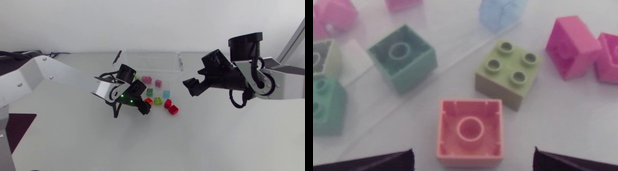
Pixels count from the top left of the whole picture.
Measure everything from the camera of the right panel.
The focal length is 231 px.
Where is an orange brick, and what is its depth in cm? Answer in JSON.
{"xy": [469, 129], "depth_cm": 11.6}
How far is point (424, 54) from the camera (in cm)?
13.1
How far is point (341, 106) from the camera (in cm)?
13.2
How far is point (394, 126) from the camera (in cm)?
13.5
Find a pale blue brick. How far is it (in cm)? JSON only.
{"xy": [505, 1], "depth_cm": 14.6}
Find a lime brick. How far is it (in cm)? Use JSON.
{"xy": [508, 73], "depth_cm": 13.0}
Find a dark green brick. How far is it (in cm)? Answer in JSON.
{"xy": [402, 56], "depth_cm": 13.5}
